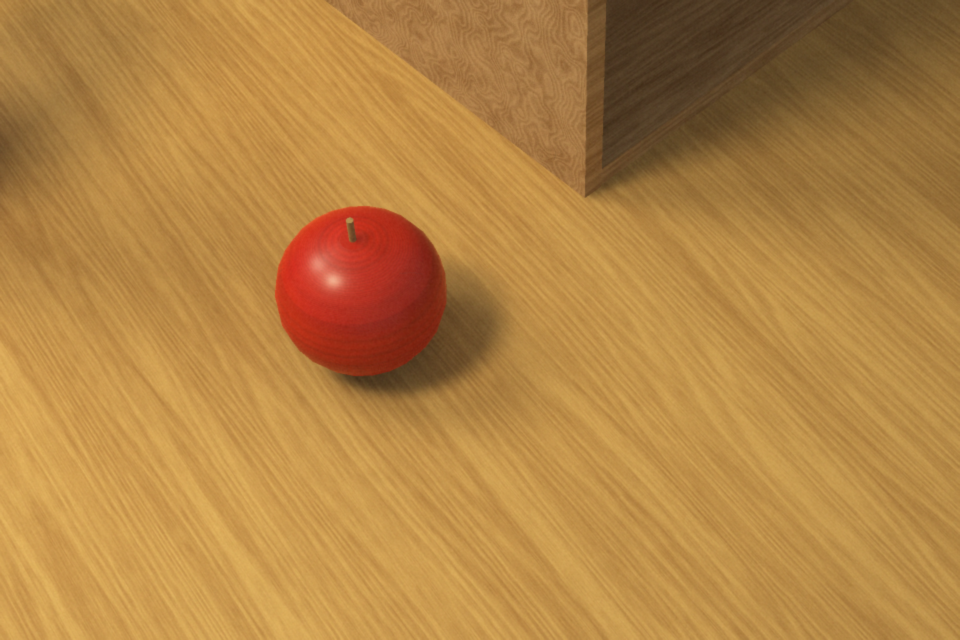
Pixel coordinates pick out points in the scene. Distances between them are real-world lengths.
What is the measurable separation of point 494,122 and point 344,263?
13.5 cm

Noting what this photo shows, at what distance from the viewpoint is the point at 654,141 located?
0.64 meters

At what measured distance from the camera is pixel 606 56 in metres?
0.66

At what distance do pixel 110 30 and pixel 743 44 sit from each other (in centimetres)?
27.6

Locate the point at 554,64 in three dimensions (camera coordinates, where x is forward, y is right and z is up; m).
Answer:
(0.585, 0.028, 0.095)

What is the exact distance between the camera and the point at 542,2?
1.859ft

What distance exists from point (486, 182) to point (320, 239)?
4.25 inches

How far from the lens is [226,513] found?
0.54 m

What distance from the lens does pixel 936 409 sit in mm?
557

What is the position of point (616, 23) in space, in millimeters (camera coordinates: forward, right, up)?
(672, 58, 126)

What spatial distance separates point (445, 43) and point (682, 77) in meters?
0.10

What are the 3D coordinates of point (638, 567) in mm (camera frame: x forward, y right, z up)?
(524, 53, -82)

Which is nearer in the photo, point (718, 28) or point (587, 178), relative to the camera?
point (587, 178)

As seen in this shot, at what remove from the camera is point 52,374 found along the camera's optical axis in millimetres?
583

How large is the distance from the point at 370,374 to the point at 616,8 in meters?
0.22

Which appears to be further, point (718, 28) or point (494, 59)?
point (718, 28)

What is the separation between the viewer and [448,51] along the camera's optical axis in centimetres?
64.2

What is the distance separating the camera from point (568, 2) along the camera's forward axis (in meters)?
0.55

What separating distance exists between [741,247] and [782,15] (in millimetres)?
124

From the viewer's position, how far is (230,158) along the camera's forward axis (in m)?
0.65

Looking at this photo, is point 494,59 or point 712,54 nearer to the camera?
point 494,59
